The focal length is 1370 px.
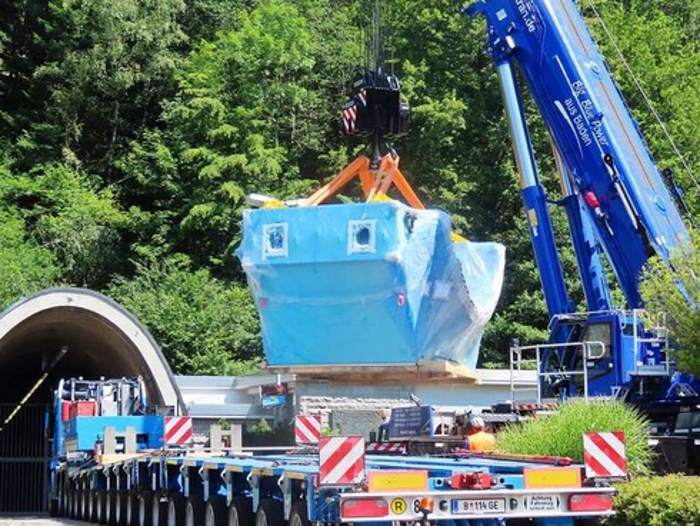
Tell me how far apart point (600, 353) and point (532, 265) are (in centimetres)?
2628

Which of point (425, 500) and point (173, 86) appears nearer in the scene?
point (425, 500)

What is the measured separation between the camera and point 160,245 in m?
48.4

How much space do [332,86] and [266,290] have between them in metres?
24.5

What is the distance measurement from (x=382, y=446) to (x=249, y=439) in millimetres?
13352

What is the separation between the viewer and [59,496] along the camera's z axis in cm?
2736

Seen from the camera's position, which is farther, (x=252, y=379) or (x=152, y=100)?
(x=152, y=100)

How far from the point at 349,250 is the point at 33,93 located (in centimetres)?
2662

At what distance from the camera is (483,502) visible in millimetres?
12671

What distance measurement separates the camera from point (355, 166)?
95.0ft

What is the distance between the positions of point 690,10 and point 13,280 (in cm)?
2979

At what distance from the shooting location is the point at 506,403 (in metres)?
22.6

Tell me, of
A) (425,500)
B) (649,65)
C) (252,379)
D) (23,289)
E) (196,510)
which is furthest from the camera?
(649,65)

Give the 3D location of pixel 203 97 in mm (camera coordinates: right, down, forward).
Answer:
(-5270, -5938, 49148)

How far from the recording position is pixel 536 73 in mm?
23293

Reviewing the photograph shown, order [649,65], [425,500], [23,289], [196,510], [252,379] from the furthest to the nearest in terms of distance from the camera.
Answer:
1. [649,65]
2. [23,289]
3. [252,379]
4. [196,510]
5. [425,500]

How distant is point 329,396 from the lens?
32355mm

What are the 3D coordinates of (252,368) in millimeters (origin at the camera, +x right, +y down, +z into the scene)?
(-3071, 3295, 42985)

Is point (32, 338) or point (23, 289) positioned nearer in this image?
point (32, 338)

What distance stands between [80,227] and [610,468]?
3639 cm

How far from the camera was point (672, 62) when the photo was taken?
5014 centimetres

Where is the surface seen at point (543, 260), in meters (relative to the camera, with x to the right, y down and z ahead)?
(3.36, -0.04, 23.84)

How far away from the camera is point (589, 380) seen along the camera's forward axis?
21415 mm
